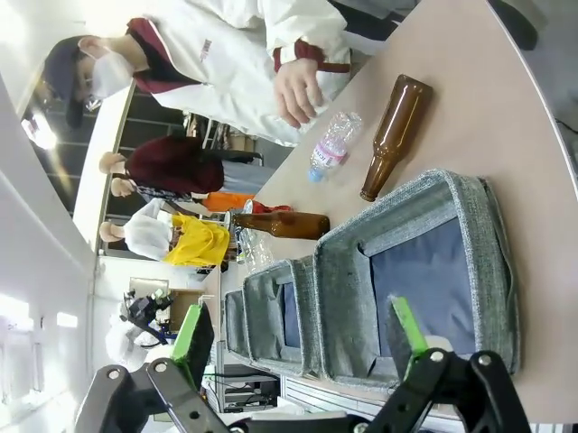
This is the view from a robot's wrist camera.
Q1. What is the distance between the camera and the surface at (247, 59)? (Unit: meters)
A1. About 0.694 m

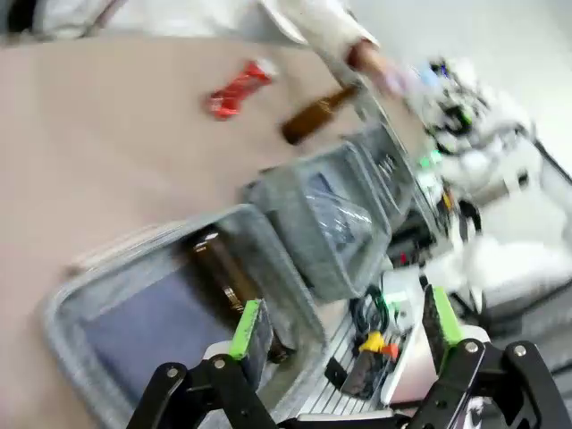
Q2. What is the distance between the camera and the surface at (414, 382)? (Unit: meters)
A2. About 0.823 m

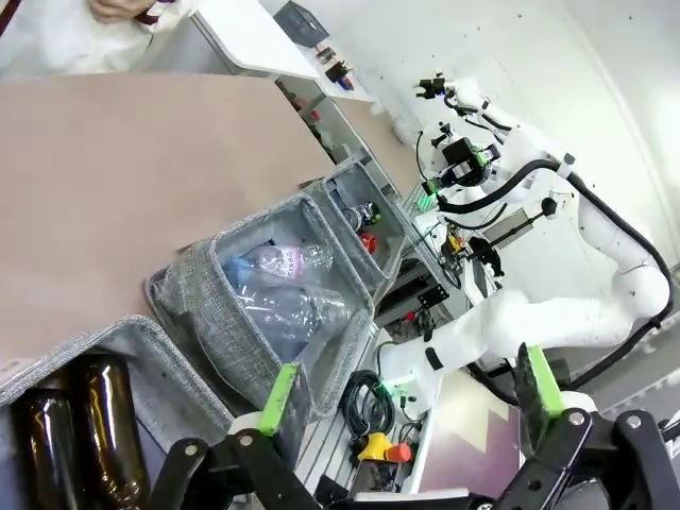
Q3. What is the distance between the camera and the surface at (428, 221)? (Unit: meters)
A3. About 1.904 m

